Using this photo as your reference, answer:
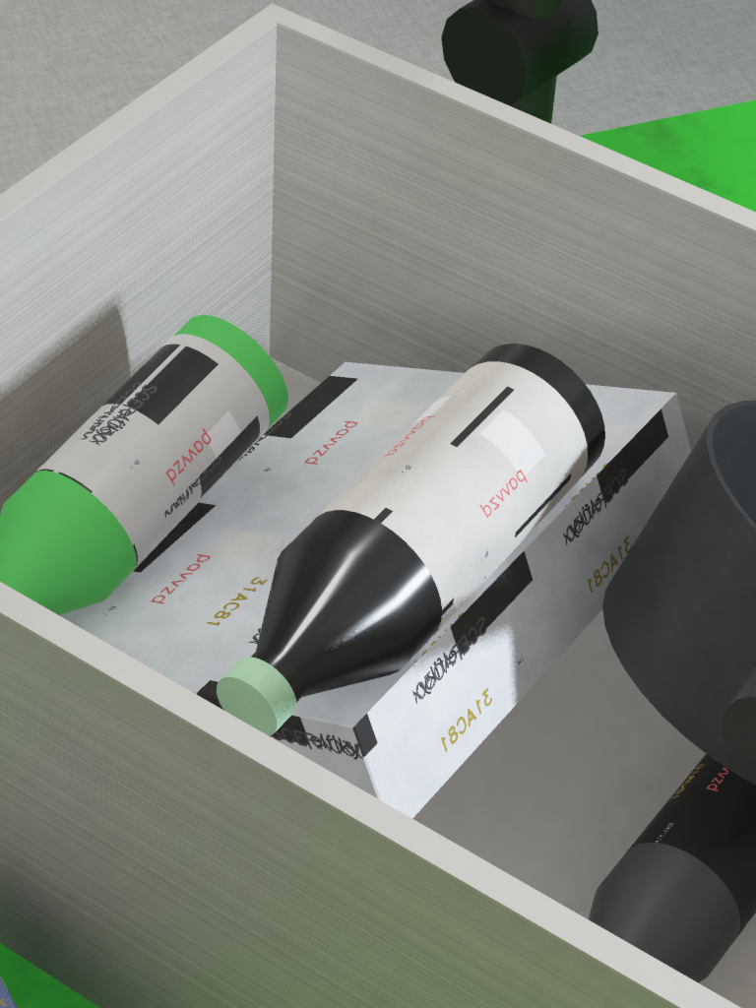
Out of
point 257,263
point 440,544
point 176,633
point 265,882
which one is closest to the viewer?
point 265,882

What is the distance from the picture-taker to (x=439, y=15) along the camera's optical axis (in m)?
2.978

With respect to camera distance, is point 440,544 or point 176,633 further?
point 176,633

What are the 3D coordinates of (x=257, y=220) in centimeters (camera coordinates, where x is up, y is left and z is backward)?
(14.9, 6.3, -130.2)

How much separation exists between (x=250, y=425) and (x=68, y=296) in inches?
4.19

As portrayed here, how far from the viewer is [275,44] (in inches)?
48.81

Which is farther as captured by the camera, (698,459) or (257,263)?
(257,263)

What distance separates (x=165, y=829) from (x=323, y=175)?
0.440 metres

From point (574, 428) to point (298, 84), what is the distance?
27.8cm

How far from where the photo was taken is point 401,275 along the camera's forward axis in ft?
4.203

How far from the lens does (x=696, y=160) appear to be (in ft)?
5.054

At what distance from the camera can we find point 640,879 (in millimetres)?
1055

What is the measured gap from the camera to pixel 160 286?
1.249 m

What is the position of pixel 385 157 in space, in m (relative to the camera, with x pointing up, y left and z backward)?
(0.173, -0.004, -1.240)

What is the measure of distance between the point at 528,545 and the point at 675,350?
0.162 m

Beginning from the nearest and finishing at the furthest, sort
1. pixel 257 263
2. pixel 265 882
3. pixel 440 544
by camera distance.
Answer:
pixel 265 882 → pixel 440 544 → pixel 257 263

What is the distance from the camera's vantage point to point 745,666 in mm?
1028

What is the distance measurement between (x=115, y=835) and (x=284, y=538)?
221 millimetres

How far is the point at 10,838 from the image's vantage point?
1.029 meters

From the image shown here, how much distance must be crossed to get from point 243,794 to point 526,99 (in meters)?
0.595

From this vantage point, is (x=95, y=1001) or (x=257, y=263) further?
(x=257, y=263)

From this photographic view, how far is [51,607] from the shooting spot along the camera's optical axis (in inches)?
44.16

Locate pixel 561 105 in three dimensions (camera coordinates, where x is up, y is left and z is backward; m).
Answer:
(0.457, -0.211, -2.852)
